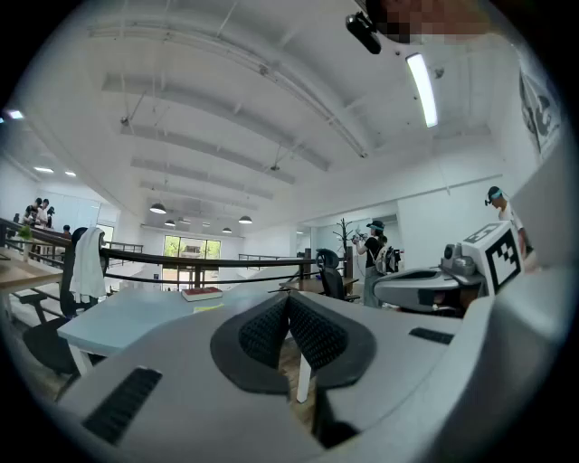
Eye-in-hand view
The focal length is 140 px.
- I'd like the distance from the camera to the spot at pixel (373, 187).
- 296.8 cm
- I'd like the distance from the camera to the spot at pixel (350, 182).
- 345.1 cm
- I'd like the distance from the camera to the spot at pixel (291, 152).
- 315.0 cm
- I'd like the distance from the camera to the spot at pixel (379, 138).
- 241.7 cm
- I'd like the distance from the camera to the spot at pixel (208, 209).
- 588.3 cm
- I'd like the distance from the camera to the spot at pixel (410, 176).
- 228.1 cm
